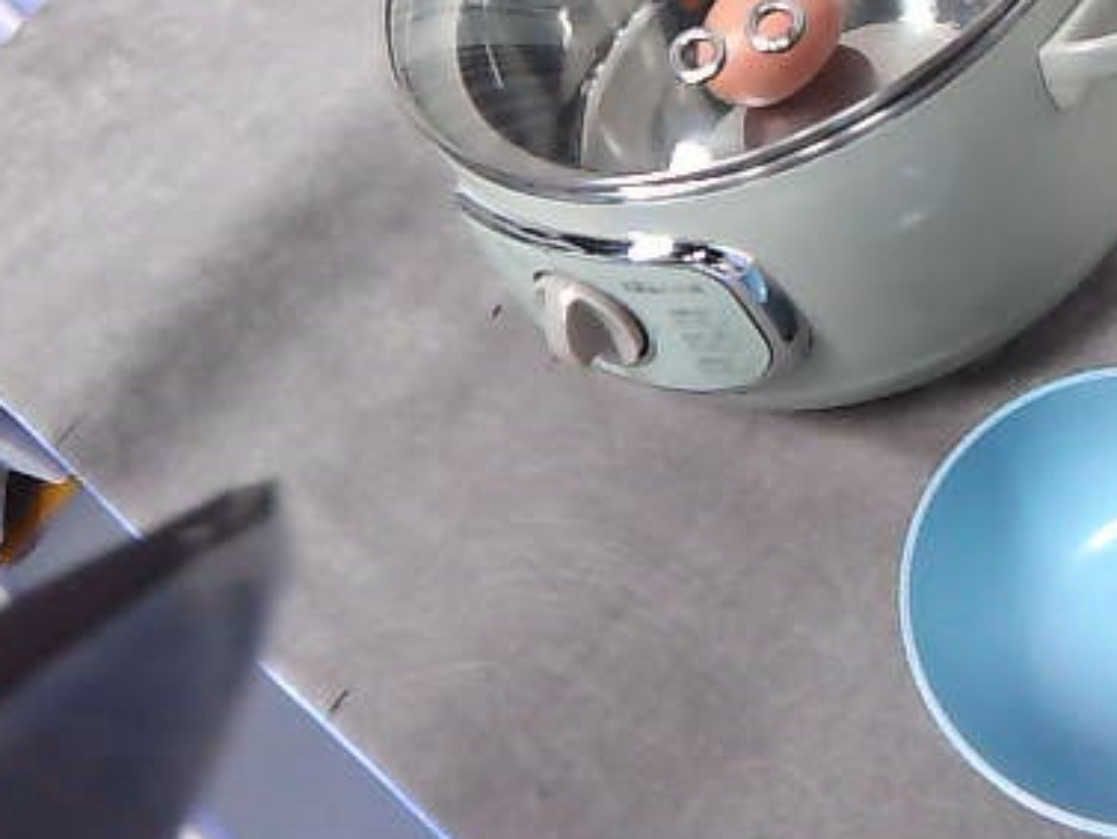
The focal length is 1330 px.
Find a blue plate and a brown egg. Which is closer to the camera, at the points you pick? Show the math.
Blue plate: pixel (1056, 627), depth ≈ 36.8 cm
Brown egg: pixel (771, 19), depth ≈ 44.3 cm
Comparison: 36.8 < 44.3
Closer to the camera: blue plate
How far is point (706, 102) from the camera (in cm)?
49.9
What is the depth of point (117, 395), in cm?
59.4
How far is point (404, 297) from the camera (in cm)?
56.4
